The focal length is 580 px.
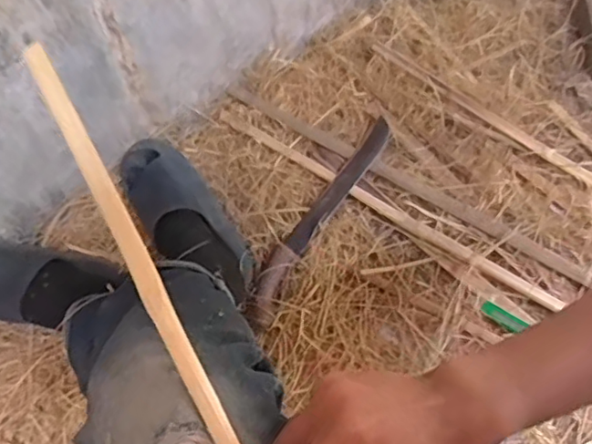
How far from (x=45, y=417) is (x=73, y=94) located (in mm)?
466

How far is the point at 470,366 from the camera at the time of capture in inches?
14.35

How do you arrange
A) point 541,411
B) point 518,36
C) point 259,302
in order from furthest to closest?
point 518,36, point 259,302, point 541,411

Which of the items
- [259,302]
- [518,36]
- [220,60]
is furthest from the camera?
[518,36]

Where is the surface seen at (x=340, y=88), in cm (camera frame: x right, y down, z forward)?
(8.2, -24.1, 104.5)

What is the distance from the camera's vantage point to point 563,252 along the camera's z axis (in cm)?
86.6

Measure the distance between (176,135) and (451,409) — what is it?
0.801 metres

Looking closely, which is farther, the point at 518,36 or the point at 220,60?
the point at 518,36

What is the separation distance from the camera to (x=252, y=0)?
98.6cm

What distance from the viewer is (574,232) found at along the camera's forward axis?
0.872 meters

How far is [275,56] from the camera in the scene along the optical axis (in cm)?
107.9

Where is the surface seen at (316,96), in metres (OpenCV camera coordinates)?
(0.039, -0.227, 1.040)

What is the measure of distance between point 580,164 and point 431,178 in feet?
0.827

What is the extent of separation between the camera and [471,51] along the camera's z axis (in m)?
1.092

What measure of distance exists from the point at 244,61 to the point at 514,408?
0.852 metres

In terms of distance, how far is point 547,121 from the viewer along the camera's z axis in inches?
40.09

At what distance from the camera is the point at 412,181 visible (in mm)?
955

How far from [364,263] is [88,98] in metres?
0.483

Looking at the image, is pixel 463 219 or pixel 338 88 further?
pixel 338 88

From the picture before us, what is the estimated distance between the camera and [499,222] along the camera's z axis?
893 mm

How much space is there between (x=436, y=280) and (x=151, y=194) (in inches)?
18.02

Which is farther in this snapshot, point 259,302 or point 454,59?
point 454,59

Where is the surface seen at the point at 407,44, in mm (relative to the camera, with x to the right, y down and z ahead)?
(217, -345, 1114)
